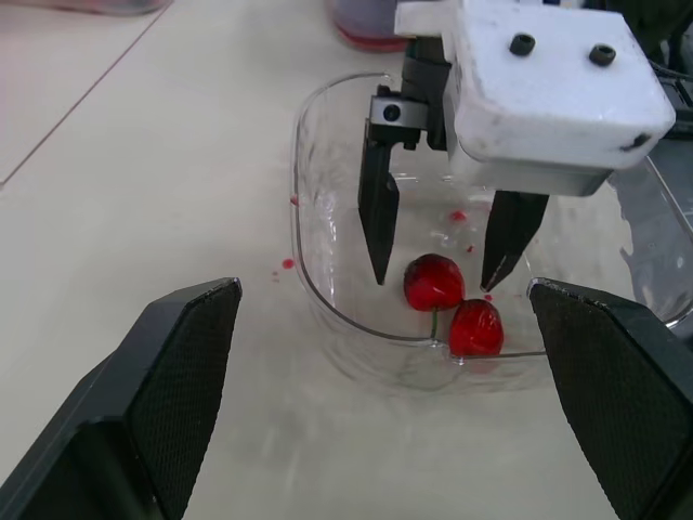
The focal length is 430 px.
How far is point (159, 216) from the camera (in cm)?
25.9
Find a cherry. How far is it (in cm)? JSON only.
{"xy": [434, 282], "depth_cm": 21.1}
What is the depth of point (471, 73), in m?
0.093
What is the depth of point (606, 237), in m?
0.258
